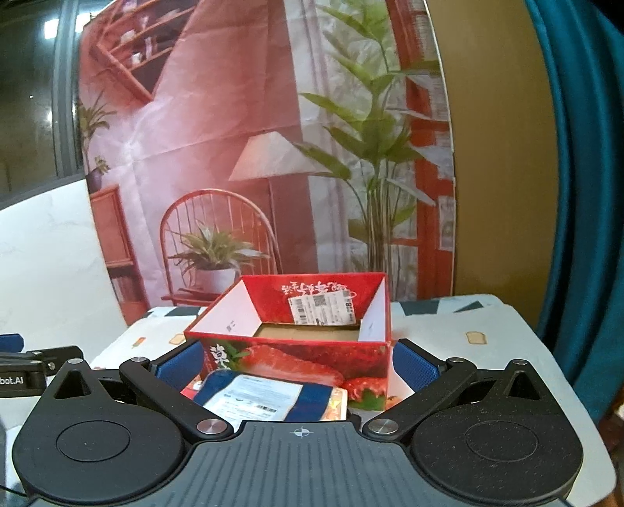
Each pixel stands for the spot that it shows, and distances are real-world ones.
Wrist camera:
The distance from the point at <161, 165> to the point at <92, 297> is 801 mm.
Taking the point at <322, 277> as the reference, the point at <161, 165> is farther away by 240 mm.
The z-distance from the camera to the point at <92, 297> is 1163 mm.
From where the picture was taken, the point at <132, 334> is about 700 mm away.
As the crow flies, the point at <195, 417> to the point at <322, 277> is 532 mm.
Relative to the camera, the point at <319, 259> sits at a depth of 845 mm.
